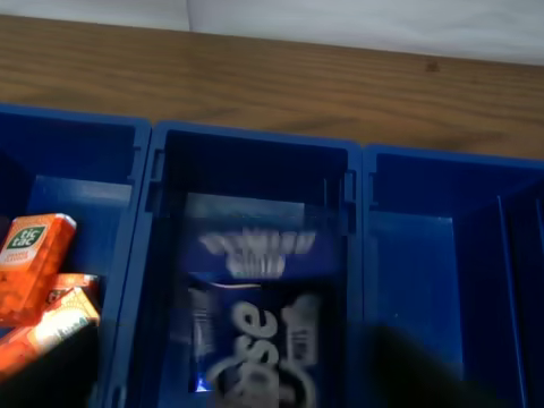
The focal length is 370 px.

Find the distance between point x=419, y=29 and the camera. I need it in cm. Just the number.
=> 28.1
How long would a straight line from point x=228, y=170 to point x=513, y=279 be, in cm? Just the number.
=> 16.3
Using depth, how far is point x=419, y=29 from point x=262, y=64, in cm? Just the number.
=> 11.6
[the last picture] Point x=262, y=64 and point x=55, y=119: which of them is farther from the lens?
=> point x=262, y=64
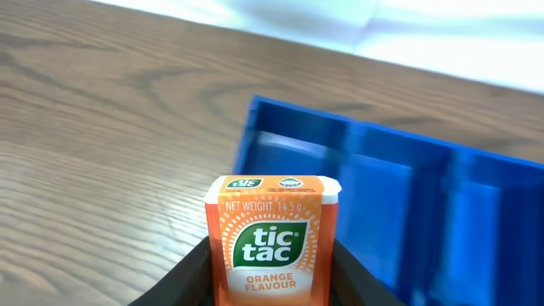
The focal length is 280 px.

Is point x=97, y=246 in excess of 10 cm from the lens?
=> Yes.
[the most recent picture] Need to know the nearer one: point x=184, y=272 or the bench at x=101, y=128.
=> point x=184, y=272
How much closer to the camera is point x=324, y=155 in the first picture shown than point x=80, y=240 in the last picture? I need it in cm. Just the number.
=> 11.9
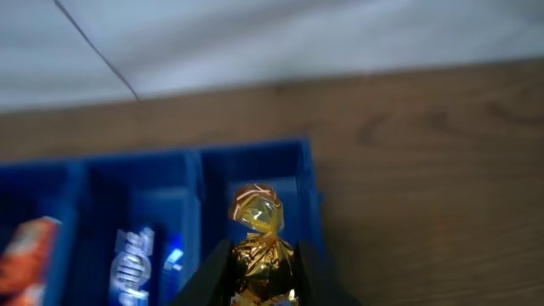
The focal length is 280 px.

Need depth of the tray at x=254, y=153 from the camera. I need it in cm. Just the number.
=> 24.6
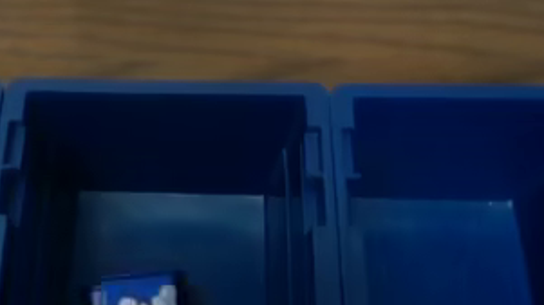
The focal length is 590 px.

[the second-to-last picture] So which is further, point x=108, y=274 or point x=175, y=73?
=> point x=175, y=73
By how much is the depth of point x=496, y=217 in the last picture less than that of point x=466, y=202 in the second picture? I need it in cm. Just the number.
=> 5.0
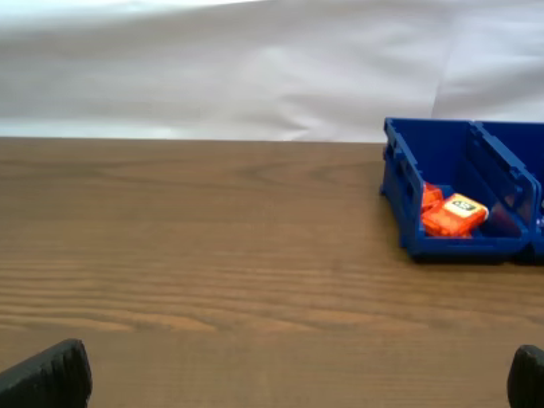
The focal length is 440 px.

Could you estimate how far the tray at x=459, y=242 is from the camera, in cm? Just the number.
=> 36.9
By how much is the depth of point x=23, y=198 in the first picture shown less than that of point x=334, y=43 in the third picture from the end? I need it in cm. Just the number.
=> 9.4
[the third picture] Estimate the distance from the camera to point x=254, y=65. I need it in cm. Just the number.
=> 33.0
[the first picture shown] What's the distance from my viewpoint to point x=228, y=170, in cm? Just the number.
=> 20.7
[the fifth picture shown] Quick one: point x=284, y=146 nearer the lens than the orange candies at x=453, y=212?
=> No.
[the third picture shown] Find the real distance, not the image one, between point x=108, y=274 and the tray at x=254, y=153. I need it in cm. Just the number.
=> 17.3
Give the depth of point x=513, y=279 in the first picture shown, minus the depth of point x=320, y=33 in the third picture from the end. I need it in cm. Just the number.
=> -8.8
